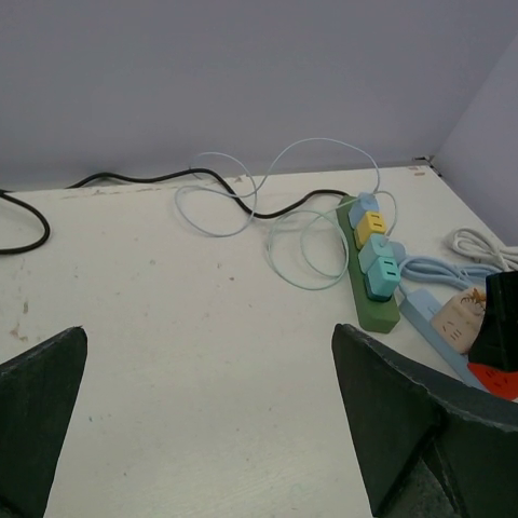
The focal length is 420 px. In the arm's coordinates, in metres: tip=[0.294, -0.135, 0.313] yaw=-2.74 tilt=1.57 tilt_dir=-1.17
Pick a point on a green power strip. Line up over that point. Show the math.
Green power strip: at (379, 317)
Going straight down, the gripper lands at: (156, 513)
Gap right in the picture ≈ 0.259 m
Gap up in the picture ≈ 0.224 m
Picture right, in the arm's axes = (cos(yaw), sin(yaw)) = (cos(-2.74), sin(-2.74)) = (-0.920, -0.391)
Picture up, in the arm's axes = (-sin(yaw), cos(yaw)) = (0.391, -0.920)
Move = gap right · picture right + gap up · picture up = 0.259 · (-0.920, -0.391) + 0.224 · (0.391, -0.920) = (-0.151, -0.307) m
New position = tip + move = (0.294, -0.135) + (-0.151, -0.307) = (0.143, -0.442) m
Length of the move = √((-0.151)² + (-0.307)²) = 0.342 m
Lined up before the move (within 0.02 m)? 0.342 ≥ 0.02, so no
